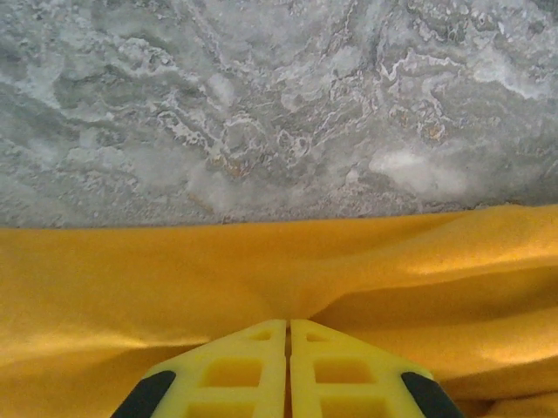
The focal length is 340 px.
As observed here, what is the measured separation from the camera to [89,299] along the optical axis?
0.105 meters

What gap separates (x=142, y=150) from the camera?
0.367ft

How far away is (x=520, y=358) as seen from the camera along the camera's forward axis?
3.98 inches

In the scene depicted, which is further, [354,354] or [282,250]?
[282,250]

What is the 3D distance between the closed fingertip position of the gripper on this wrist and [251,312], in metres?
0.017

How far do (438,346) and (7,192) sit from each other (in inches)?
5.85

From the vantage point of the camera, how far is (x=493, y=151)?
0.112 metres

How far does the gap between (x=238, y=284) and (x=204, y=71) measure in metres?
0.068

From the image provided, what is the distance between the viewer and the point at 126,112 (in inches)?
4.32

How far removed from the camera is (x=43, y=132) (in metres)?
0.111

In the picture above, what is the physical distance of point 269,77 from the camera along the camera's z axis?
108 mm

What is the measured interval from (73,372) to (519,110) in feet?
0.542

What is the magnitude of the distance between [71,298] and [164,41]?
3.35 inches

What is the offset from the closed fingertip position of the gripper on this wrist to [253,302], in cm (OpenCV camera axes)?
(-1.1, -0.6, 1.4)

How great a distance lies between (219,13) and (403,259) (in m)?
0.094

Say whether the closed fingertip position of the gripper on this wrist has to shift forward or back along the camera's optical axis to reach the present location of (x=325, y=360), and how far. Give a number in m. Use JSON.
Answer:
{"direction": "back", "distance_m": 0.023}

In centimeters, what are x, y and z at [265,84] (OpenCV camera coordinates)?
(-0.6, -4.0, 10.9)

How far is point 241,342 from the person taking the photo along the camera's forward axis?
0.075 meters

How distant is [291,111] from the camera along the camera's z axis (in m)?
0.110

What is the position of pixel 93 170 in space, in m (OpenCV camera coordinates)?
(-0.063, -0.013, 0.113)

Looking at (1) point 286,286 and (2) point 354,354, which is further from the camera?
(1) point 286,286

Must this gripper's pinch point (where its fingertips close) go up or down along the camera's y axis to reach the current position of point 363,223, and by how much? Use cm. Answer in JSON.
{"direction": "up", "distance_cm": 3.0}

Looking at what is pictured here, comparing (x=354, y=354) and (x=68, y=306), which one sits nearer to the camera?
(x=354, y=354)

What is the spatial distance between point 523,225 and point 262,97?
0.088m

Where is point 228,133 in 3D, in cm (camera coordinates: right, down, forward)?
(-1.8, -2.5, 11.1)
